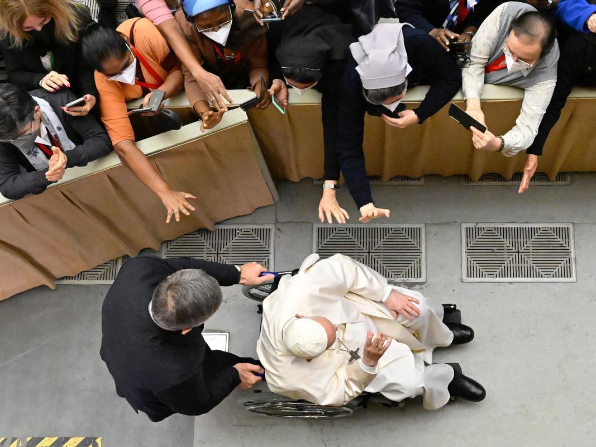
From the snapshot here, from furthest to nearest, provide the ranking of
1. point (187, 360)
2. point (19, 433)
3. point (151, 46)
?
point (19, 433) → point (151, 46) → point (187, 360)

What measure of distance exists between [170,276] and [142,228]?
4.56 feet

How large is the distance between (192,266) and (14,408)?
1986 mm

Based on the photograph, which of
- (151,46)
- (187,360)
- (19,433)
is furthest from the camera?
(19,433)

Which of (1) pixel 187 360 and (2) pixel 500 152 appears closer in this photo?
(1) pixel 187 360

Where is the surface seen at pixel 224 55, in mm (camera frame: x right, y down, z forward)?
(-387, -891, 3196)

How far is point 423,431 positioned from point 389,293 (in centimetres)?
103

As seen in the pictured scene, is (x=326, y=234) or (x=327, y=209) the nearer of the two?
(x=327, y=209)

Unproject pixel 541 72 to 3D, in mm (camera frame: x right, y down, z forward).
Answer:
(1202, -746, 2964)

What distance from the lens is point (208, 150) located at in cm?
341

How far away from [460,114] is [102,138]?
1.83 m

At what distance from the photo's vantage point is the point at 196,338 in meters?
2.76

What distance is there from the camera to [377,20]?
3.26 m

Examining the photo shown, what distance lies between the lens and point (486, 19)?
9.73 ft

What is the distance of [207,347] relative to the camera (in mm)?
3273

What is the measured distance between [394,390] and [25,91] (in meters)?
2.39

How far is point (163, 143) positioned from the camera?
327 centimetres

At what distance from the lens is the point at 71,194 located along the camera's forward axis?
335cm

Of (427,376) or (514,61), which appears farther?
(427,376)

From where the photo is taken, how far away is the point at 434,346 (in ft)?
11.9

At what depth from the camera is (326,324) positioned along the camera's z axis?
2.71m

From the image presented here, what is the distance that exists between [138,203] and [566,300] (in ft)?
9.01

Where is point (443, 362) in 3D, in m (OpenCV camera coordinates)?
(0.90, 0.86, 3.72)
